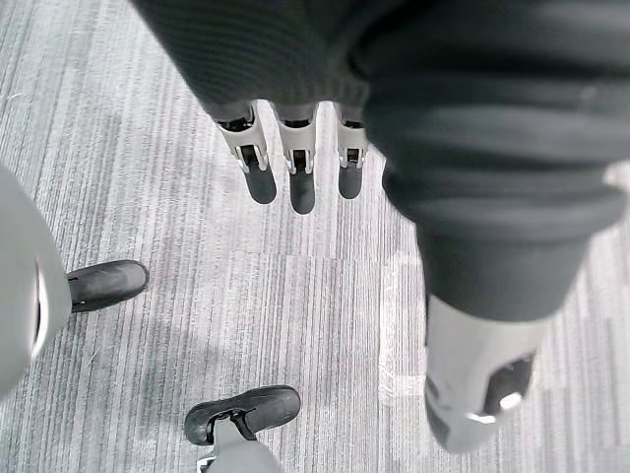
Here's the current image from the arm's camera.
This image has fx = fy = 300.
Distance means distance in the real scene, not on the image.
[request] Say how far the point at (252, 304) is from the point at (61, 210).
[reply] 34.6 centimeters or so.
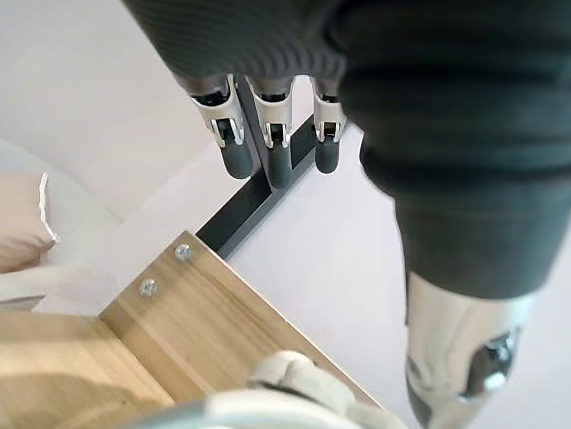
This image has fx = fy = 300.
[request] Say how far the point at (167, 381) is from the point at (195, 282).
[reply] 5.0 centimeters or so.
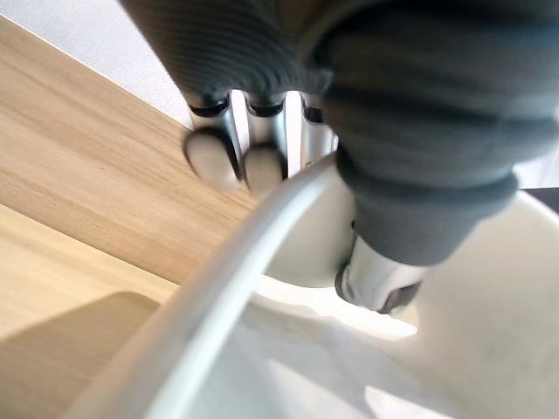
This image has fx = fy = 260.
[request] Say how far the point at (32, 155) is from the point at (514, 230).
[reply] 16.1 centimeters or so.
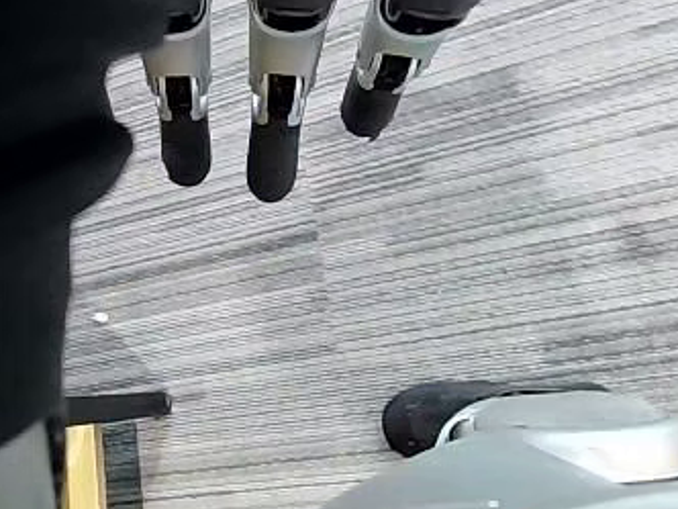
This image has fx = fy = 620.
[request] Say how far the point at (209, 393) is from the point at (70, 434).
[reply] 14.0 centimeters or so.
